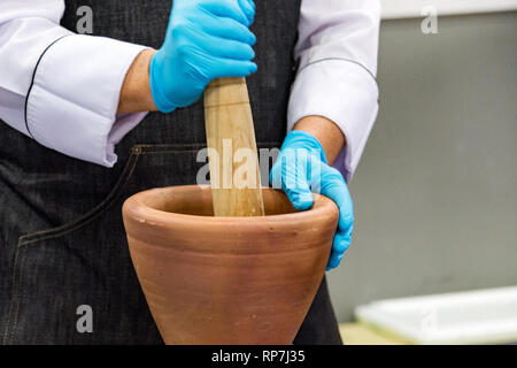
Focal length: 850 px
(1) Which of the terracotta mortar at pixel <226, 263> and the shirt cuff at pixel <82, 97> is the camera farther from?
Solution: The shirt cuff
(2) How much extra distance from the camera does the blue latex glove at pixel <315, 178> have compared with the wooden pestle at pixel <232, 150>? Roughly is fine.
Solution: 5in
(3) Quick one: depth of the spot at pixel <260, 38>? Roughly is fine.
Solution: 43in
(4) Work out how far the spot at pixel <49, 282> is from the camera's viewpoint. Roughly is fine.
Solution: 41in
